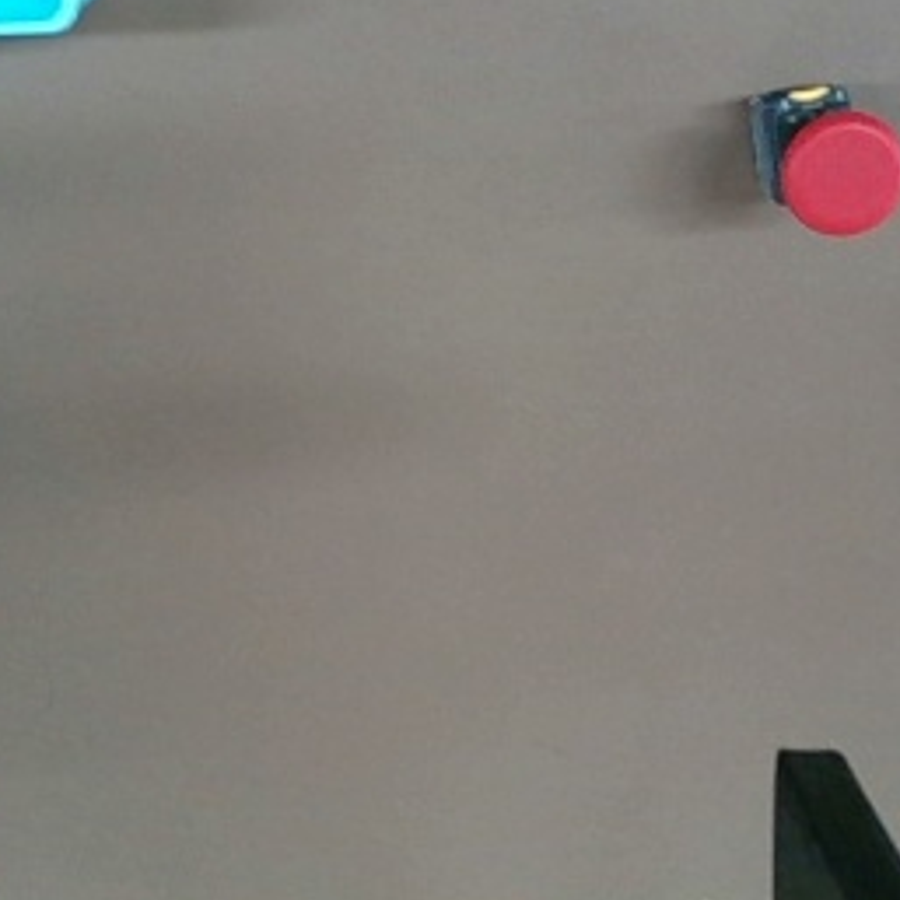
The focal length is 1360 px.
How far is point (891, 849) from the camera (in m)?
0.126
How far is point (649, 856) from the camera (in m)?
0.571
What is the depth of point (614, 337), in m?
0.509
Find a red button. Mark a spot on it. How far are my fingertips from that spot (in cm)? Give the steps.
Where the fingertips would meet: pixel (381, 787), depth: about 16.4 cm
Red button: pixel (842, 162), depth: about 41.6 cm
Forward = object depth - fingertip depth = 41.6 - 16.4 = 25.2 cm
Right of the fingertips: about 12.6 cm
Down from the fingertips: about -9.6 cm
Straight-line distance = sqrt(forward^2 + right^2 + down^2) = sqrt(25.2^2 + 12.6^2 + (-9.6)^2) = 29.8 cm
